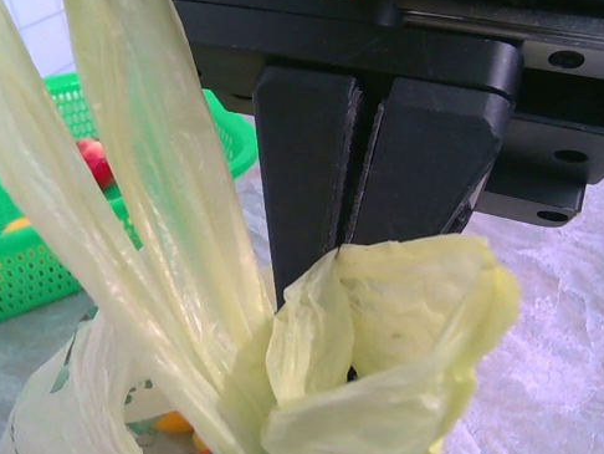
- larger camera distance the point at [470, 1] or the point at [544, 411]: the point at [544, 411]
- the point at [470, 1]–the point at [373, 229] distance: 4.4 cm
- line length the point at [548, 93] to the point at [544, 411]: 30.6 cm
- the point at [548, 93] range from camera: 9.7 cm
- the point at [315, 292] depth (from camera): 8.4 cm
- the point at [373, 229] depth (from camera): 8.9 cm
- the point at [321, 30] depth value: 8.9 cm
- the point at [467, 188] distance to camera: 8.2 cm
